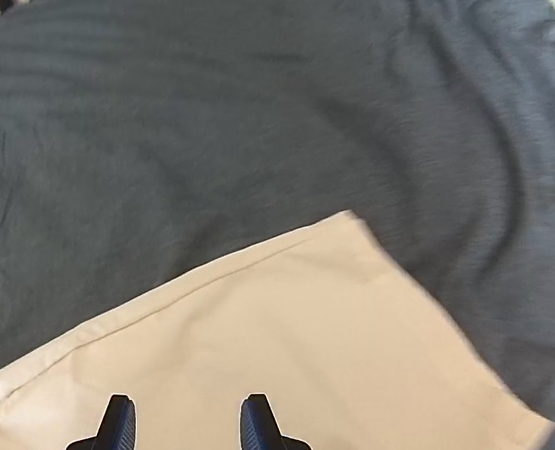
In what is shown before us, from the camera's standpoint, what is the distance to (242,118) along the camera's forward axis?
37.9 centimetres

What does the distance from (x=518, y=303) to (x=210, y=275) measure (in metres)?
0.207

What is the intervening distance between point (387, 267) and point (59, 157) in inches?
13.15

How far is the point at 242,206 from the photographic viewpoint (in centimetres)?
31.3

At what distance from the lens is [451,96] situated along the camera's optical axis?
363 millimetres

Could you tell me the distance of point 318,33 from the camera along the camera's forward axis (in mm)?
469

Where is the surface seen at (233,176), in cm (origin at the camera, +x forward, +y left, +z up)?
(33.3, 3.4, 4.0)

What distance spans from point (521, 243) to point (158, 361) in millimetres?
258

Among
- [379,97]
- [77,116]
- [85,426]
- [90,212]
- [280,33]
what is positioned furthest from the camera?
[280,33]

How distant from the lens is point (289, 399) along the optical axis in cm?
19.9

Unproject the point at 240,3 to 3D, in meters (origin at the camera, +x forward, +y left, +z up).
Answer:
(0.567, 0.039, 0.342)

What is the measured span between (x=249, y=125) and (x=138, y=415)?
0.267m

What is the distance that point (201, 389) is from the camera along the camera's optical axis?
20.6cm

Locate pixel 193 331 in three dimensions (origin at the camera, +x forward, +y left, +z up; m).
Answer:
(0.227, 0.048, -0.061)

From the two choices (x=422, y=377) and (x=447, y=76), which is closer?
(x=422, y=377)

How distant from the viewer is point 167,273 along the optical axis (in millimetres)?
280

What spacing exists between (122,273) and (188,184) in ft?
0.305

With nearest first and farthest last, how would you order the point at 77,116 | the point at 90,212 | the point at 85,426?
the point at 85,426, the point at 90,212, the point at 77,116

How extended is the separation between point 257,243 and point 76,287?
0.457ft

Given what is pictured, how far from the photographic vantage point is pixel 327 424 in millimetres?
190

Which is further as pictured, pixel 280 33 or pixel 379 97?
pixel 280 33

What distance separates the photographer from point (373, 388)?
0.208 metres

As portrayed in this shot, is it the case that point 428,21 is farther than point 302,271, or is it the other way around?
point 428,21
